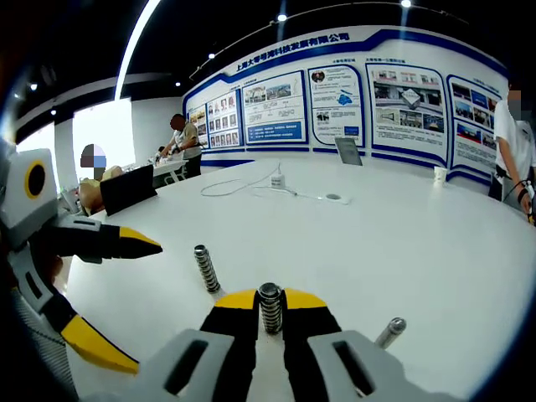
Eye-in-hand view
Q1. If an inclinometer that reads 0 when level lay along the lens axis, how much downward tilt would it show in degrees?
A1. 20 deg

